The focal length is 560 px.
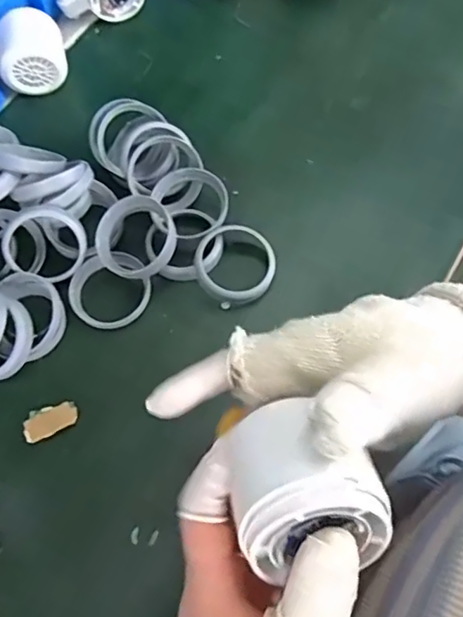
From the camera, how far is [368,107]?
47.5 centimetres

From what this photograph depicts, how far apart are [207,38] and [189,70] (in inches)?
1.80

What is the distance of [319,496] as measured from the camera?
0.668ft

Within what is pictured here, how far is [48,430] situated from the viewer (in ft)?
1.215

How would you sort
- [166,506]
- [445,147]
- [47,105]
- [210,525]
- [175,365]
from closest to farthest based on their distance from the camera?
1. [210,525]
2. [166,506]
3. [175,365]
4. [445,147]
5. [47,105]

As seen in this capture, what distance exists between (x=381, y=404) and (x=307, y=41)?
41.5 cm

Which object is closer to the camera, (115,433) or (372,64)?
(115,433)

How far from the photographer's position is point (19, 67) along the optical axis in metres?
0.474

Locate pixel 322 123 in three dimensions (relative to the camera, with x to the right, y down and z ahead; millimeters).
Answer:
(78, -158, 471)

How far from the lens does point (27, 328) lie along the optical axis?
0.396 meters

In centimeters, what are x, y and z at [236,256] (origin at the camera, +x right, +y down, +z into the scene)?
(0.4, -4.0, 42.3)

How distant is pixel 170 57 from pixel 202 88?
0.189 ft

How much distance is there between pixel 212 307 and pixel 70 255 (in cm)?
12.0

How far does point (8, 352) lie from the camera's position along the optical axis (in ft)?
1.293

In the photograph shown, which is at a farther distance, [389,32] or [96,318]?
[389,32]

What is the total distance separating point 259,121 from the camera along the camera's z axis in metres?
0.477

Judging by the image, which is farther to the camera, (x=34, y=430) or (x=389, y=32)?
(x=389, y=32)

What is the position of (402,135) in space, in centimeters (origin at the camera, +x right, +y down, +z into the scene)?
(14.4, -14.6, 46.7)

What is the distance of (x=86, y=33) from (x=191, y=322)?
0.344m

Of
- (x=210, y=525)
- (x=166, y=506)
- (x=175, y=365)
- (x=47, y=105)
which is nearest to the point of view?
(x=210, y=525)

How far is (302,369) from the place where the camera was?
0.258 m

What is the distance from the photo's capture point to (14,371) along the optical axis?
1.272ft
